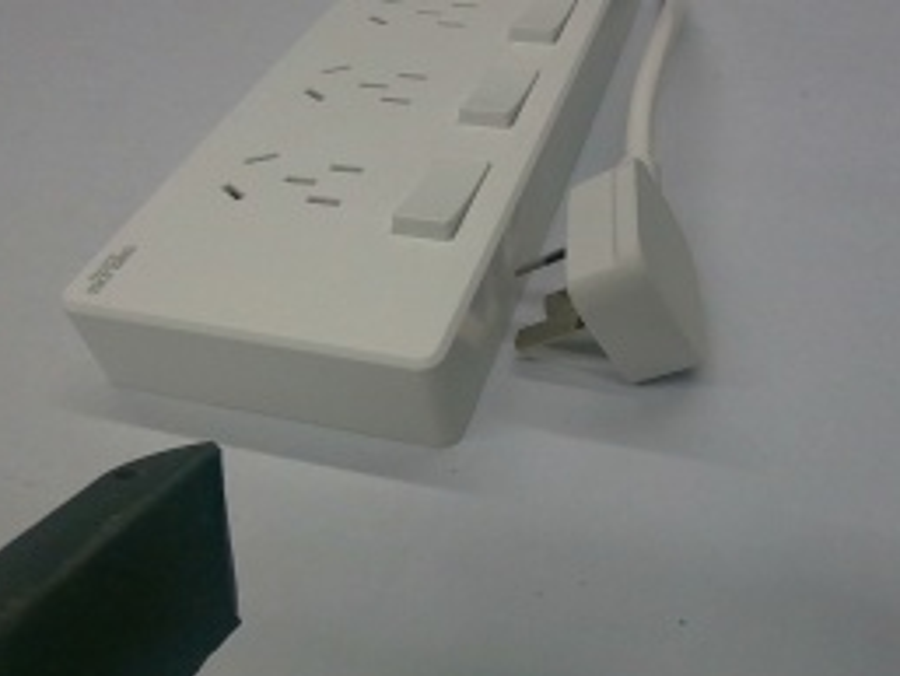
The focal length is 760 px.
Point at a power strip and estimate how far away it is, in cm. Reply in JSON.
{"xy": [348, 194], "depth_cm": 17.5}
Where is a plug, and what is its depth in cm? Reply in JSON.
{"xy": [632, 278], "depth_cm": 14.1}
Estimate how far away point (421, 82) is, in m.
0.204
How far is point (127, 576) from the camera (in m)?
0.070
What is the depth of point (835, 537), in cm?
14.1
